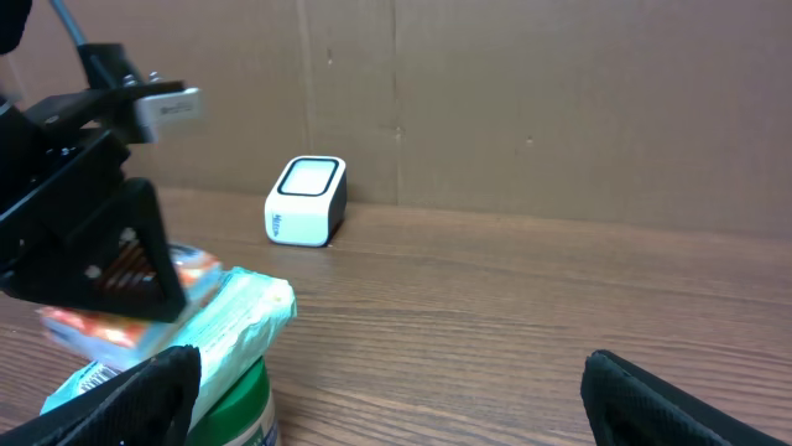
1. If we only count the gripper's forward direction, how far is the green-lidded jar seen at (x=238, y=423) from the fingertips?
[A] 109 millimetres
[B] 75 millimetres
[B]
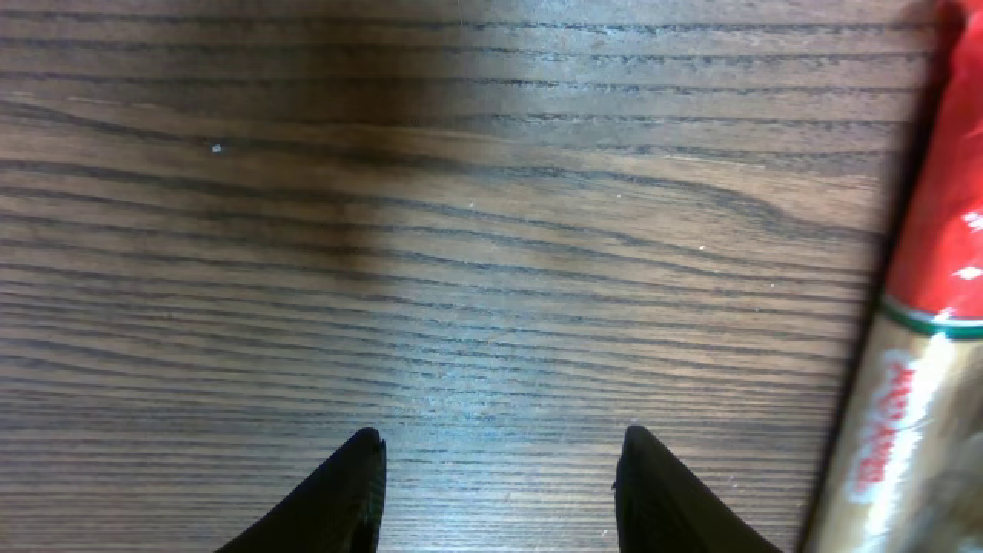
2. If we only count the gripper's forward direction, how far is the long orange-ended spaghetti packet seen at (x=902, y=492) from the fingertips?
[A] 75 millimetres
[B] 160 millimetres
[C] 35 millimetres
[C]
